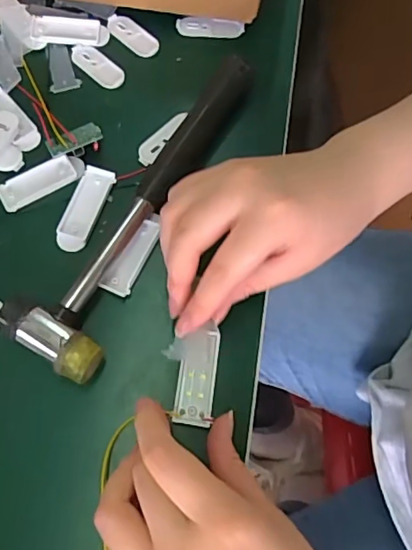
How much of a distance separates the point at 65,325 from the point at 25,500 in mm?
90

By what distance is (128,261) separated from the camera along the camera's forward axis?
1.037 feet

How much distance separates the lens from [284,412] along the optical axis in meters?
0.677

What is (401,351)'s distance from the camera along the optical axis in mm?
471

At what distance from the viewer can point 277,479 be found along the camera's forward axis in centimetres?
70.2

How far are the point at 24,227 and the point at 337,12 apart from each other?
45.24 inches

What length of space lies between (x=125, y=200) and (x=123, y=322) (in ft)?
0.262

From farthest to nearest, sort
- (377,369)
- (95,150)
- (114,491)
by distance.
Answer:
(377,369) > (95,150) > (114,491)

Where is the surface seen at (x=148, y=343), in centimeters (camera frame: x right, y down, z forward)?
(-3.5, 3.7, 30.4)

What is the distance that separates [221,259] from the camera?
25.7 cm

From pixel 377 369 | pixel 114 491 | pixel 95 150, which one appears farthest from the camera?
pixel 377 369

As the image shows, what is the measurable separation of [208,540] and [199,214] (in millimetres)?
142

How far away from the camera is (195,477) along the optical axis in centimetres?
23.0

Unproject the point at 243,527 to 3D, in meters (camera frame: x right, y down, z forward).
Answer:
(0.013, 0.100, 0.224)

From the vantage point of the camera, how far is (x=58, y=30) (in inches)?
14.75

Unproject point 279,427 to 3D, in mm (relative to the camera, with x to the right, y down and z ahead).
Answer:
(85, 182, 677)

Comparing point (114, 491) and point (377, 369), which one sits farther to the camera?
point (377, 369)

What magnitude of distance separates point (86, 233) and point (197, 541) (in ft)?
0.591

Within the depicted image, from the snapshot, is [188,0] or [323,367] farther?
[323,367]

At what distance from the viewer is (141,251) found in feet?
1.045

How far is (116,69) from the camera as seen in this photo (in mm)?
369

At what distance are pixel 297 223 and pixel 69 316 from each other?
0.436 feet
